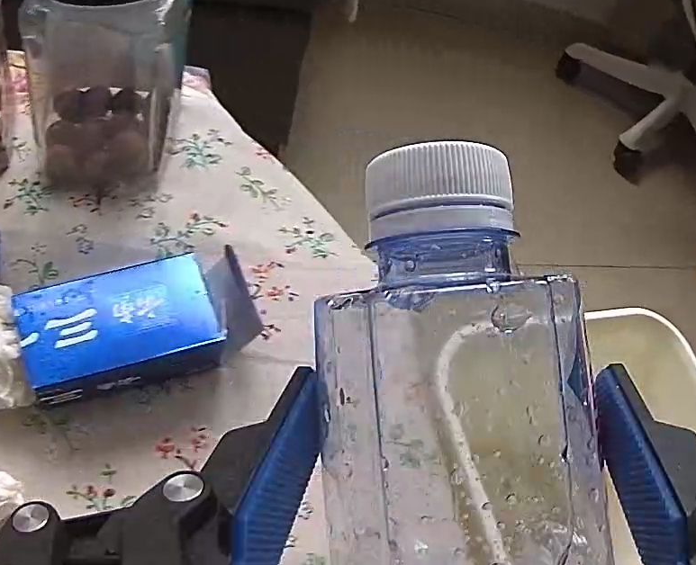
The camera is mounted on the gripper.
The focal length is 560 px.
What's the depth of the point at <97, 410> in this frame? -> 267 millimeters.
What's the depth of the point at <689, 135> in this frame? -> 1162 millimeters.
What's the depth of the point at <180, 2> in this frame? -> 285 millimeters.
